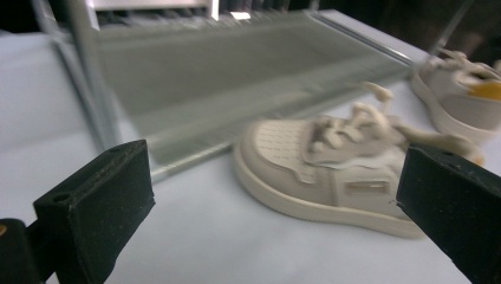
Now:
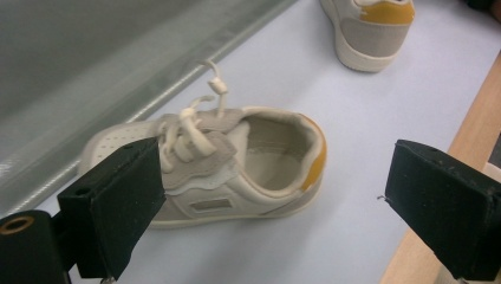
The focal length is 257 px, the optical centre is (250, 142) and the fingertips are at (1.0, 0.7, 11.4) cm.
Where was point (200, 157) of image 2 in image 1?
[370, 139]
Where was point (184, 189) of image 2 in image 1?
[347, 165]
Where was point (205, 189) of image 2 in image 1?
[368, 168]
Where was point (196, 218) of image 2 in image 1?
[340, 206]
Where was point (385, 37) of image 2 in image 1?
[492, 111]
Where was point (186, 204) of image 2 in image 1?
[343, 181]
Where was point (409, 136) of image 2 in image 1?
out of view
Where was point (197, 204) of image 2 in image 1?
[354, 183]
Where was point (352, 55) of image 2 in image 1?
[454, 124]
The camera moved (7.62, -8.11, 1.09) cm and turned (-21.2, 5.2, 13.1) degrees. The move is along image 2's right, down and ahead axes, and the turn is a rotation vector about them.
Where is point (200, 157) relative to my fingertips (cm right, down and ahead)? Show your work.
Same point in image 1: (370, 139)
Lens distortion: small
Without the rotation = (370, 139) rotated by (21.2, -5.2, -13.1) degrees = (337, 14)
Disparity in y = 14 - 157 = -143 px
Pixels from centre = 14 - 142 = -128 px
Depth = (focal length × move down - pixels from centre × move ahead) / disparity = (257 × (-8.11) - (-128) × 1.09) / (-143) = (-2084.27 - (-139.52)) / (-143) = -1944.75 / (-143) = 13.6 cm
Right of the camera = (x - centre x) × depth / focal length = (200 - 250) × 13.6 / 257 = -2.6 cm
Down from the camera = (y - centre y) × depth / focal length = (157 - 142) × 13.6 / 257 = 0.8 cm
Offset = (right, down, depth) - fingertips = (-2.6, 0.8, 13.6) - (1.0, 0.7, 11.4) = (-3.6, 0.1, 2.2) cm
Between the fingers? no
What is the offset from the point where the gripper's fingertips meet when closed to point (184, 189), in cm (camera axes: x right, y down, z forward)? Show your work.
Same point in image 1: (347, 165)
Lens distortion: small
Without the rotation = (347, 165) rotated by (21.2, -5.2, -13.1) degrees = (317, 48)
Disparity in y = 48 - 189 = -141 px
Pixels from centre = 48 - 142 = -94 px
Depth = (focal length × move down - pixels from centre × move ahead) / disparity = (257 × (-8.11) - (-94) × 1.09) / (-141) = (-2084.27 - (-102.46)) / (-141) = -1981.81 / (-141) = 14.1 cm
Right of the camera = (x - centre x) × depth / focal length = (184 - 250) × 14.1 / 257 = -3.6 cm
Down from the camera = (y - centre y) × depth / focal length = (189 - 142) × 14.1 / 257 = 2.6 cm
Offset = (right, down, depth) - fingertips = (-3.6, 2.6, 14.1) - (1.0, 0.7, 11.4) = (-4.6, 1.9, 2.7) cm
Between the fingers? no
